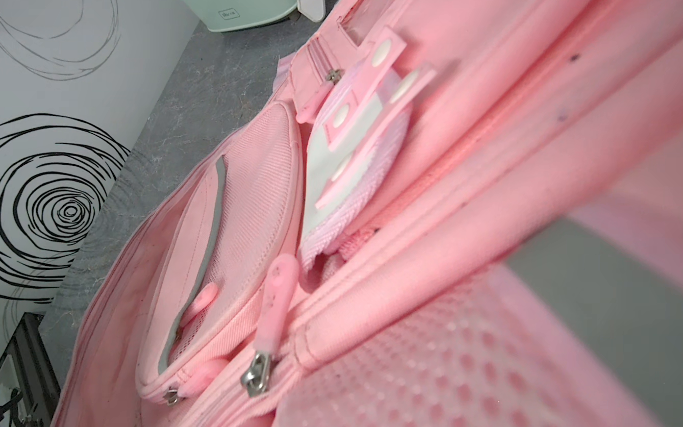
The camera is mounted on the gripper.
Depth of the spot at pixel (x=121, y=109) from the viewer, in m? 0.544 m.
Is the spot at pixel (x=294, y=49) more remote from the camera than the spot at pixel (x=44, y=41)? Answer yes or no. No.
what is distance of the spot at pixel (x=251, y=287) to the camera
[m] 0.160 m.
